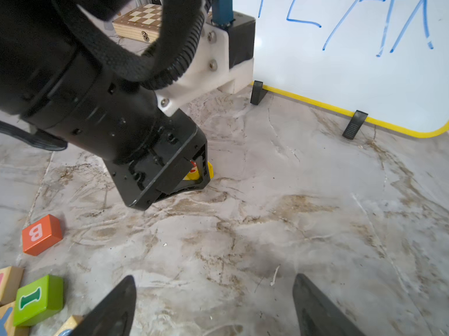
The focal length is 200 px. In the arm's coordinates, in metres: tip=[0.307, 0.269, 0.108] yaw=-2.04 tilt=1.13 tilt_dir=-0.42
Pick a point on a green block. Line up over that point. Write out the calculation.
Green block: pixel (39, 301)
Where the gripper would land: (228, 307)
Offset right in the picture: about -0.163 m
Offset up in the picture: about 0.003 m
Picture right, in the arm's axes = (cos(yaw), sin(yaw)) = (cos(-2.04), sin(-2.04)) = (-0.452, -0.892)
Picture up, in the arm's axes = (-sin(yaw), cos(yaw)) = (0.892, -0.452)
Move = offset right * picture right + offset up * picture up = -0.163 * (-0.452, -0.892) + 0.003 * (0.892, -0.452) = (0.076, 0.144) m
Goal = tip + move = (0.307, 0.269) + (0.076, 0.144) = (0.383, 0.413) m
Distance to move = sqrt(0.076^2 + 0.144^2) = 0.163 m
Lined up to begin with (within 0.02 m)? 0.163 >= 0.02, so no
